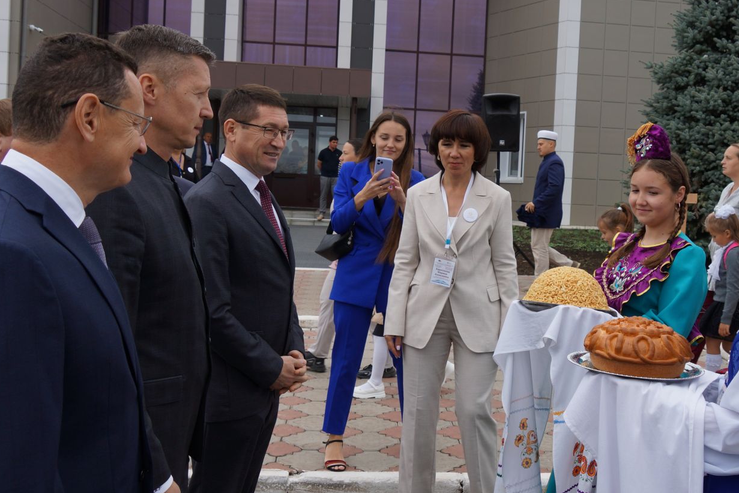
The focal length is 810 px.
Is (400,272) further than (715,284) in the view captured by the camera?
No

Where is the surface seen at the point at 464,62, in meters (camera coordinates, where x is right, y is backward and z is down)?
(2.89, -24.12, -5.59)

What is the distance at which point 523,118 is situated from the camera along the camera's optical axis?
73.2ft

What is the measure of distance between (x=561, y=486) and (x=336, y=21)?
2261cm

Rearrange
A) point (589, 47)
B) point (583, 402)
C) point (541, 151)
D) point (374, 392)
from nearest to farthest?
point (583, 402) < point (374, 392) < point (541, 151) < point (589, 47)

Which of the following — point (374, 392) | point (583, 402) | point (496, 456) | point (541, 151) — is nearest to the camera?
point (583, 402)

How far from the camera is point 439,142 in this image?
4.28m

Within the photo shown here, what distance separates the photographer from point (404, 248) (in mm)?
4339

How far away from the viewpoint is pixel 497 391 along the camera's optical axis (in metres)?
6.76

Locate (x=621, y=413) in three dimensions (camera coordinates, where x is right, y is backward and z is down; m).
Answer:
(0.76, -2.42, 0.51)

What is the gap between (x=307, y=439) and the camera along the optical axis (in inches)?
217

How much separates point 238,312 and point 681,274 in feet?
5.85

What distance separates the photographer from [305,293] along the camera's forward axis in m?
10.9

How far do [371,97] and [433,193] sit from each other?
19.4 m

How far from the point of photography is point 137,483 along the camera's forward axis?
71.9 inches

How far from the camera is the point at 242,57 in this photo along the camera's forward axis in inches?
936

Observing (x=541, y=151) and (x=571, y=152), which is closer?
(x=541, y=151)

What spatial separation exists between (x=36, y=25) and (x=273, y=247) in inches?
751

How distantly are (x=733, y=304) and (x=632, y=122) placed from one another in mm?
15193

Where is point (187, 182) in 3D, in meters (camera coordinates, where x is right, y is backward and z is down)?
(-0.82, -3.74, -0.29)

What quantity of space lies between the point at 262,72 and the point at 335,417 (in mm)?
18385

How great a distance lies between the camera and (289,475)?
4760 millimetres
